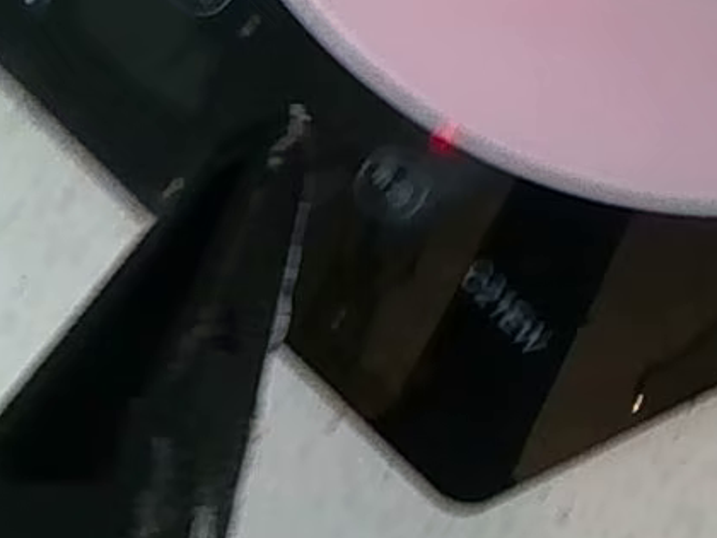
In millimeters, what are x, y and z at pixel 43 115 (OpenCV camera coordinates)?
(-56, -28, 209)

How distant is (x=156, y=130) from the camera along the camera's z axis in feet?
0.67

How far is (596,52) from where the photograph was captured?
14.5 cm

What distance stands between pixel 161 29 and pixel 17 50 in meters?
0.03

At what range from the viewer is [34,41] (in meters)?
0.20

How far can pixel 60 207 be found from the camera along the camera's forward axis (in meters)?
0.23

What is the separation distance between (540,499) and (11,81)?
0.14 meters

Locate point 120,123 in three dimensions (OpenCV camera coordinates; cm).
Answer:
(-4.2, -2.6, 20.6)

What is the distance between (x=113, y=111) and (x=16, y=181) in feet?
0.10

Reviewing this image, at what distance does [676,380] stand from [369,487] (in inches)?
2.99

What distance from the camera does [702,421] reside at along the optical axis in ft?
0.73

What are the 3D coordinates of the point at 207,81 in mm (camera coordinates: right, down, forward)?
(-25, -33, 197)

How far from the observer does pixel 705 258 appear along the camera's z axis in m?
0.20

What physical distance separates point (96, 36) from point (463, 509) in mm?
129

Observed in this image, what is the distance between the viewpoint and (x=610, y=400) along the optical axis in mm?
220

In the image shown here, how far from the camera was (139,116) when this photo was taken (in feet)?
0.67

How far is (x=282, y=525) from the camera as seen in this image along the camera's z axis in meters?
0.27
